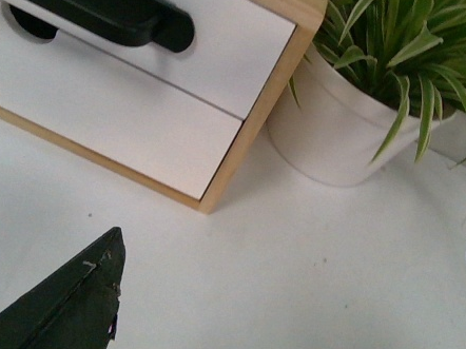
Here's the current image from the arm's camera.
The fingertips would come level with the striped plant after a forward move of 12 inches.
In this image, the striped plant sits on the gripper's right.
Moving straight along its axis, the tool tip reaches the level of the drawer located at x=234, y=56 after 7 inches.
